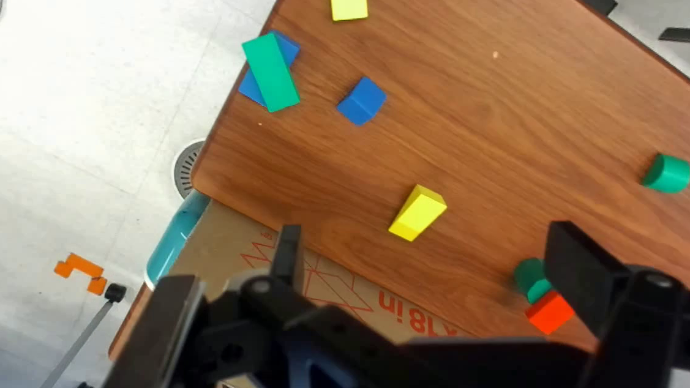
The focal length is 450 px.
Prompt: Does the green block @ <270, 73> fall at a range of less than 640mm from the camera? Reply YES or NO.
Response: YES

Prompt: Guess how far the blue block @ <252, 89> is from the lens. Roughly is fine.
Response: The depth is 390mm.

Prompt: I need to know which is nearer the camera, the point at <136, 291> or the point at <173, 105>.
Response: The point at <173, 105> is closer.

